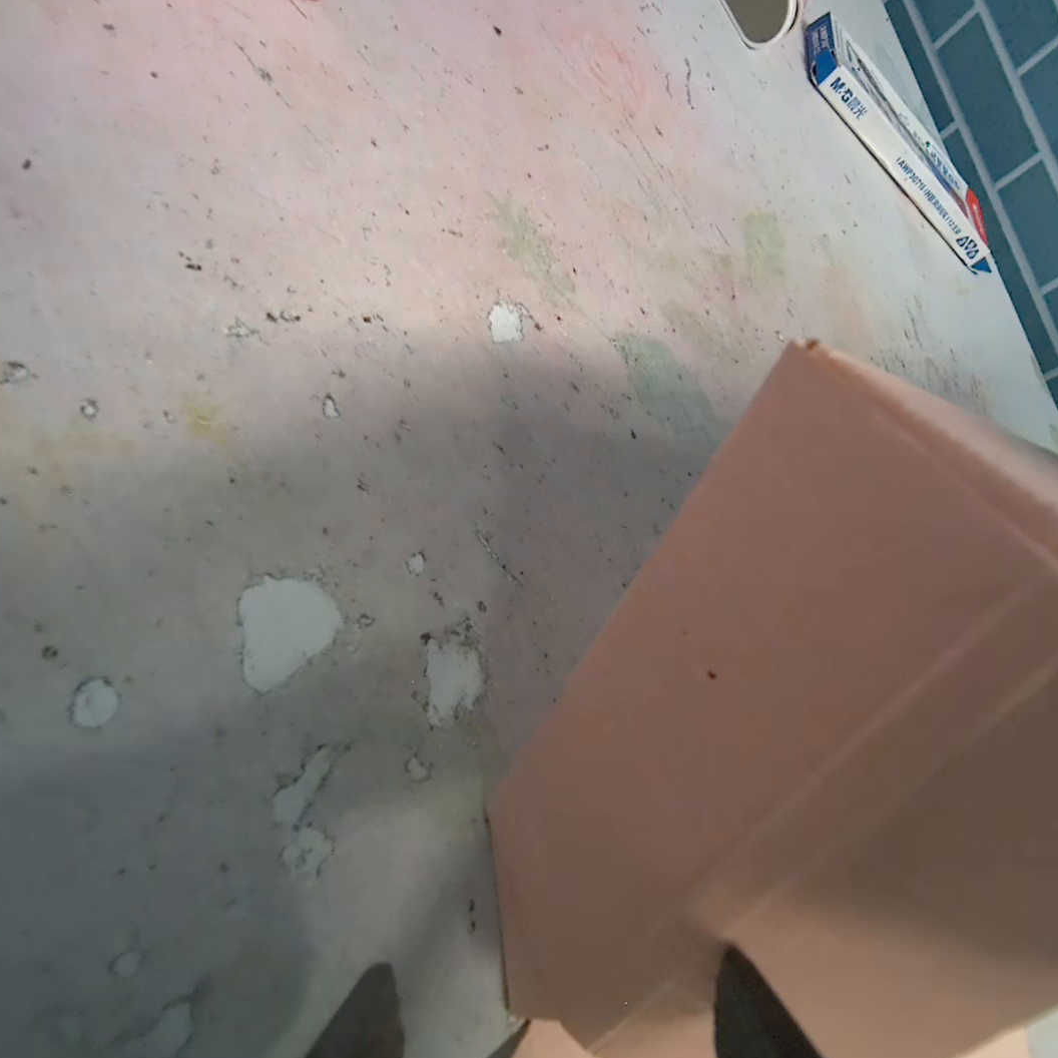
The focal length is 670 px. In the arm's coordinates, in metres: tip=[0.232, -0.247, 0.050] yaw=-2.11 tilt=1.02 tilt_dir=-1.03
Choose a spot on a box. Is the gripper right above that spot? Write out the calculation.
Box: pixel (890, 754)
Spot straight below the gripper: (410, 969)
Error right in the picture ≈ 0.010 m
Error up in the picture ≈ 0.025 m
Picture right, in the arm's axes = (cos(yaw), sin(yaw)) = (cos(-2.11), sin(-2.11)) = (-0.513, -0.858)
Picture up, in the arm's axes = (-sin(yaw), cos(yaw)) = (0.858, -0.513)
Move = error right × picture right + error up × picture up = 0.010 × (-0.513, -0.858) + 0.025 × (0.858, -0.513) = (0.016, -0.021) m
Target = tip + move = (0.232, -0.247) + (0.016, -0.021) = (0.248, -0.268) m
Distance to move = √(0.016² + (-0.021)²) = 0.026 m
Lined up (within 0.02 m)? 0.026 ≥ 0.02, so no
